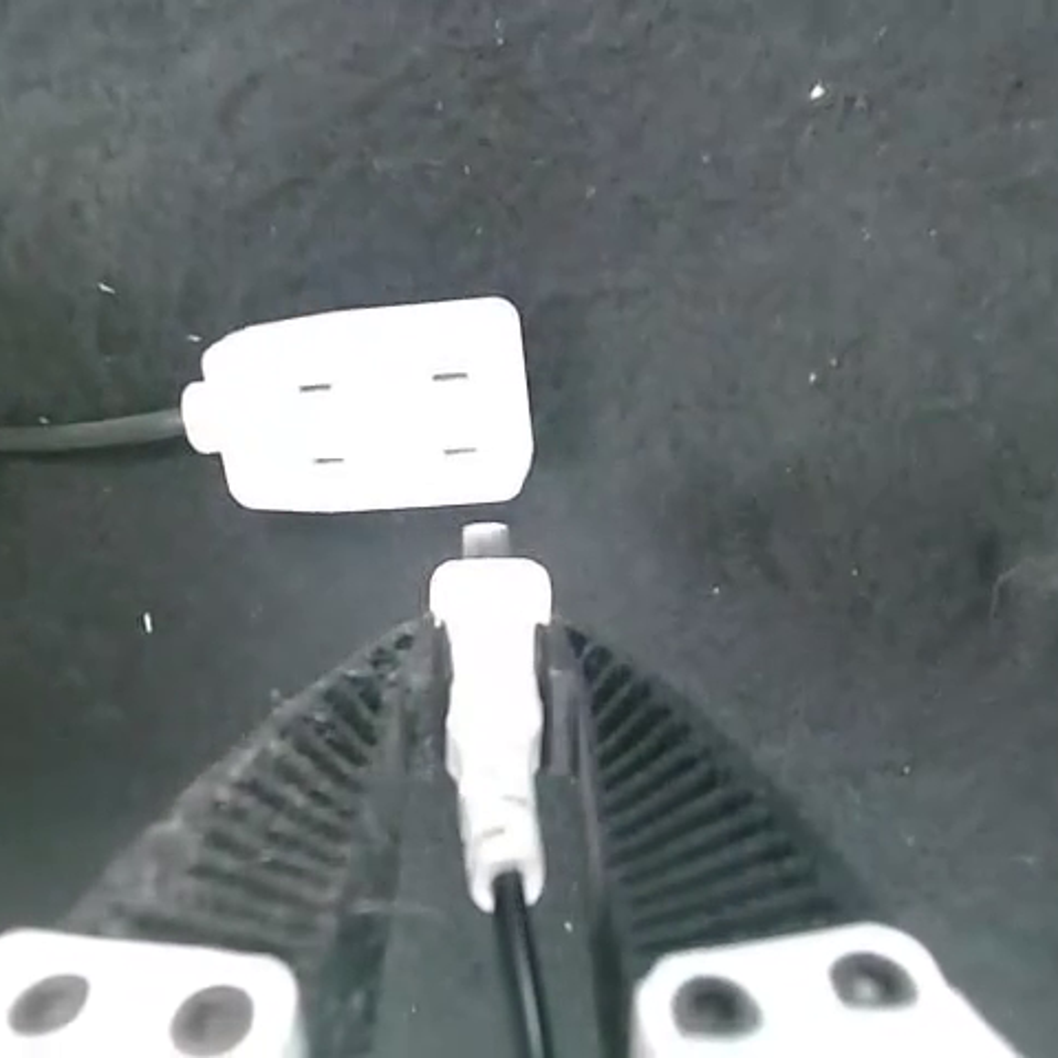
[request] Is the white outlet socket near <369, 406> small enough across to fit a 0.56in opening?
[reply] nope
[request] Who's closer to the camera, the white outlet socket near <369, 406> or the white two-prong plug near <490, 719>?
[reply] the white two-prong plug
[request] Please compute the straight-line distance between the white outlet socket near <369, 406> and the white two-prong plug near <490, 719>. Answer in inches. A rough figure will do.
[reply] 2in
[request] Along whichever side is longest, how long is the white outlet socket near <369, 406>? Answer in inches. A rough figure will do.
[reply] 2in
